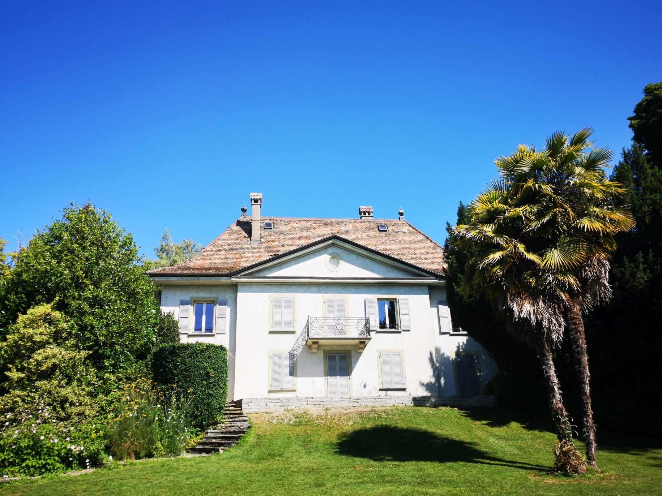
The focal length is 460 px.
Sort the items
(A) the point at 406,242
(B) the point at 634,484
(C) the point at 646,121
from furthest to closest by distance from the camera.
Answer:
(A) the point at 406,242
(C) the point at 646,121
(B) the point at 634,484

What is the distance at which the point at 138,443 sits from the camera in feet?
44.0

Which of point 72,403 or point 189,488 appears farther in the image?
point 72,403

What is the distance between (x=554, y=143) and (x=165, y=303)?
1690cm

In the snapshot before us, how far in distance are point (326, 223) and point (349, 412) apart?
11920 mm

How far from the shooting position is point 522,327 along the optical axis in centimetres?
1282

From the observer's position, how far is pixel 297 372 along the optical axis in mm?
20396

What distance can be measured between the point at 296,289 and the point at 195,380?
22.3 ft

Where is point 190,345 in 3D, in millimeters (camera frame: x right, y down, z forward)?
(-5084, 3556, 16552)

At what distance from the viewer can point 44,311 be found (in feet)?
49.2

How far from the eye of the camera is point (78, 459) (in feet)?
40.4

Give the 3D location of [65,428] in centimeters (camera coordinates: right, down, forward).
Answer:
(-743, 506, 1277)

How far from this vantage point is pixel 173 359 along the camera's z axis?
54.1 ft

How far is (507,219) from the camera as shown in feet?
42.6

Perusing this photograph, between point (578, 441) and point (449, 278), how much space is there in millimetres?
7636

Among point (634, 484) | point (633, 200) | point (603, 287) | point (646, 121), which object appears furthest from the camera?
point (646, 121)

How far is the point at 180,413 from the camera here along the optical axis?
1520cm

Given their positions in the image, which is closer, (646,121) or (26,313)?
(26,313)

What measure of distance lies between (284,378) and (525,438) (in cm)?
985

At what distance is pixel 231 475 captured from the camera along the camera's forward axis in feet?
38.6

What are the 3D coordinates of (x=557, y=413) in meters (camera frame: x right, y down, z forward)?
(5.72, 4.19, 11.61)

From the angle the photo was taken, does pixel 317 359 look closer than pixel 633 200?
No

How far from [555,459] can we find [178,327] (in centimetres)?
1510
